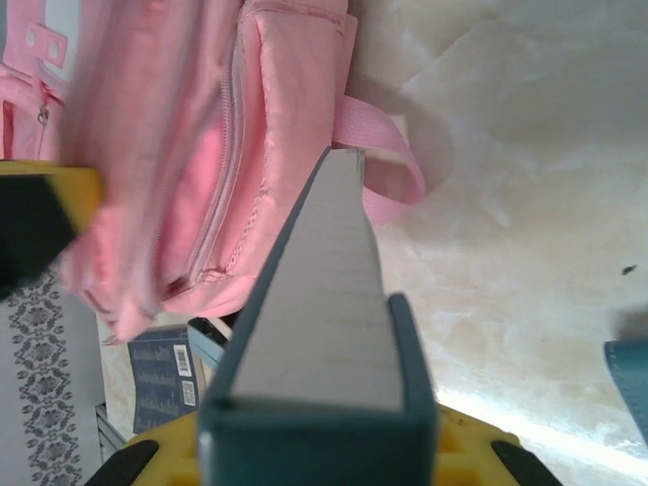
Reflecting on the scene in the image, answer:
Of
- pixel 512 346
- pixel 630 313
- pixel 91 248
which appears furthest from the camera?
pixel 91 248

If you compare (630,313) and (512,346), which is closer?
(630,313)

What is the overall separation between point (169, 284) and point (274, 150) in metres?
0.11

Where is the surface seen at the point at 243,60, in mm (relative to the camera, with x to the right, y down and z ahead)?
(-39, -91, 192)

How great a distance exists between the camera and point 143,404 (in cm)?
52.5

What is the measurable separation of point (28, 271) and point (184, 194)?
0.277 ft

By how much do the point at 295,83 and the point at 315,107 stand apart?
1.5 centimetres

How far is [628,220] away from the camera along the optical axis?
154 mm

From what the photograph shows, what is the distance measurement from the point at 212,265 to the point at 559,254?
0.568 feet

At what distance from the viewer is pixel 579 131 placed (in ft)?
0.53

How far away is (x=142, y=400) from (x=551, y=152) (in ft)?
1.79

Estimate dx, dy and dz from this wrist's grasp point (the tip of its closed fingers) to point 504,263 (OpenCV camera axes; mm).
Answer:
(85, -28, 95)

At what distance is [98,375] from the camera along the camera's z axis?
710 millimetres

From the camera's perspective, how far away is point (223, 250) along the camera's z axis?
0.22m

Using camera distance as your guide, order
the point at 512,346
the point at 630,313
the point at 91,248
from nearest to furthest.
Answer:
the point at 630,313
the point at 512,346
the point at 91,248

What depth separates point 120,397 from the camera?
0.61 metres

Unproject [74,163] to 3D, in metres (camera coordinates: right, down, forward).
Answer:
(-0.146, -0.049, 0.231)

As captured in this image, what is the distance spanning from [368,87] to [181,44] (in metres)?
0.10

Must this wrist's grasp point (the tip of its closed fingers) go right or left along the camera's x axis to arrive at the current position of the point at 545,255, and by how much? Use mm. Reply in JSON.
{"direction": "right", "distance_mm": 98}

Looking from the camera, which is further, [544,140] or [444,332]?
[444,332]

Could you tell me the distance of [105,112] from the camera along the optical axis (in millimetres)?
221

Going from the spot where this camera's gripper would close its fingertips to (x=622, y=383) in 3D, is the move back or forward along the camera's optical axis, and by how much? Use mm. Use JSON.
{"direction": "forward", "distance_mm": 53}

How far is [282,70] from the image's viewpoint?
0.612 ft

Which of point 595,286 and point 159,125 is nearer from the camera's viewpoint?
point 595,286

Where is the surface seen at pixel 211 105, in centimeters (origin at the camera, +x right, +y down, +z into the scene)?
(-5.9, -7.4, 20.7)

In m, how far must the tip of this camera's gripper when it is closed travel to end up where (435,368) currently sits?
0.15

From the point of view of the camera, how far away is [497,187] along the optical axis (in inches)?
7.36
